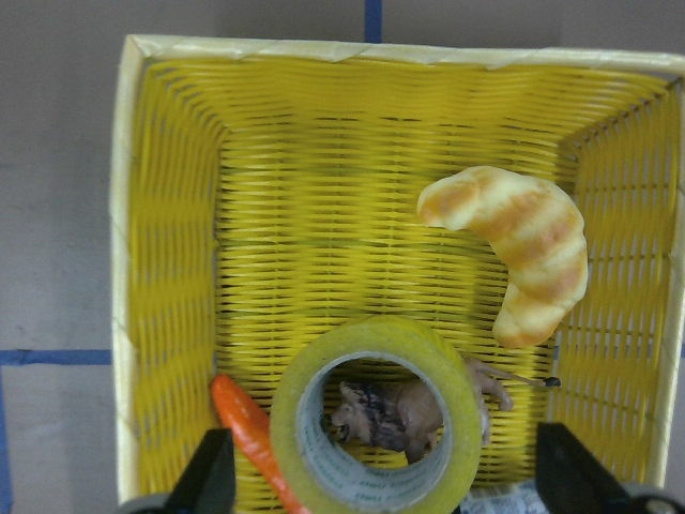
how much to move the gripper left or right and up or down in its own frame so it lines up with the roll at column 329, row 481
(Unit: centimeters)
2.1 to the left and 7.1 down

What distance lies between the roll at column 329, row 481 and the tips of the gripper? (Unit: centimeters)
12.2

